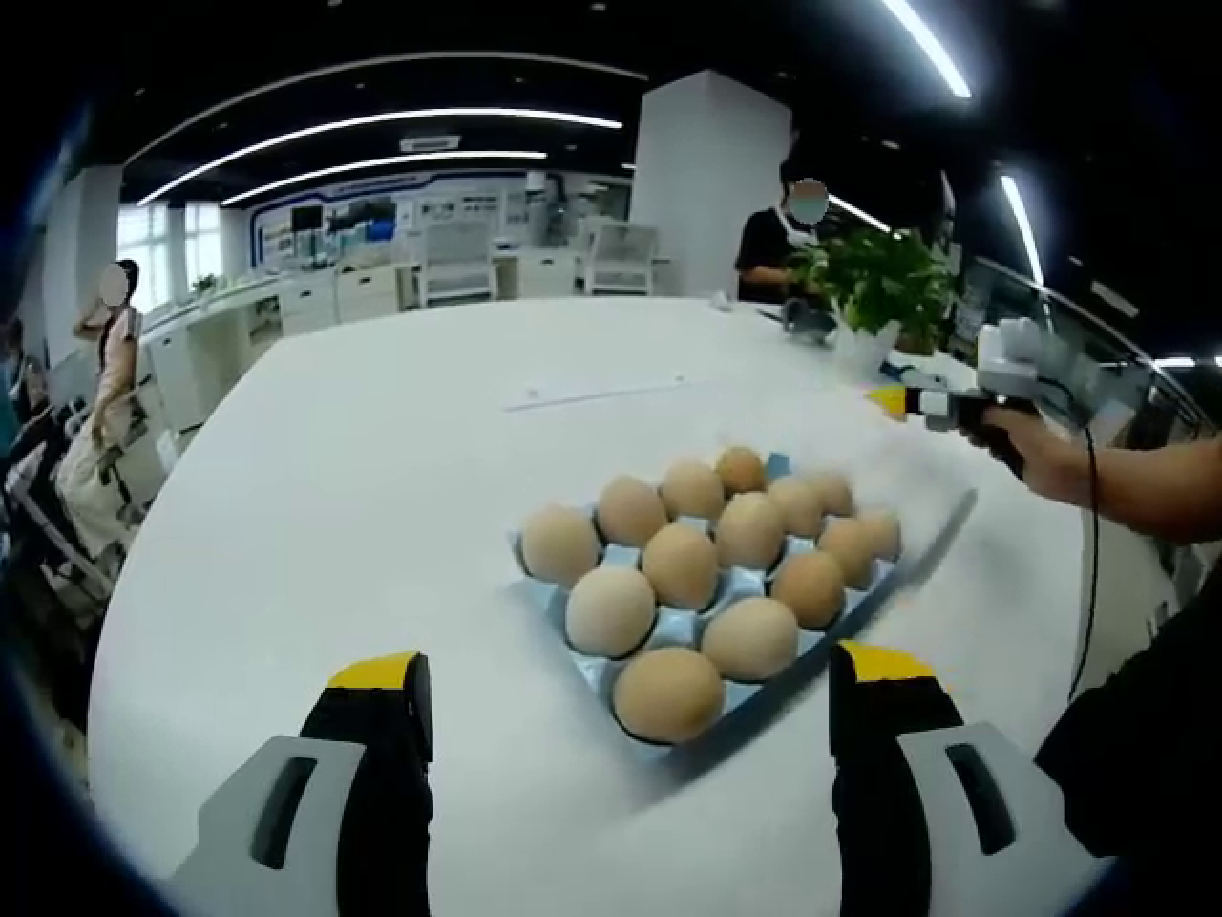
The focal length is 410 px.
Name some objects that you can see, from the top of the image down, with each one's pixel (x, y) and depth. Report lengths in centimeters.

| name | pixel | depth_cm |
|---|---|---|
| white chair | [619, 260] | 253.9 |
| white chair | [457, 264] | 202.6 |
| green potted plant | [883, 289] | 59.4 |
| brown egg | [739, 469] | 27.1 |
| brown egg | [690, 488] | 24.8 |
| brown egg | [833, 488] | 26.1 |
| brown egg | [800, 505] | 23.6 |
| brown egg | [629, 511] | 22.4 |
| brown egg | [881, 526] | 22.9 |
| brown egg | [751, 528] | 21.3 |
| brown egg | [848, 541] | 20.8 |
| brown egg | [560, 545] | 20.2 |
| brown egg | [680, 562] | 19.1 |
| brown egg | [810, 585] | 18.0 |
| brown egg | [610, 612] | 16.7 |
| blue egg tray | [673, 625] | 17.4 |
| brown egg | [753, 639] | 15.3 |
| brown egg | [663, 694] | 12.9 |

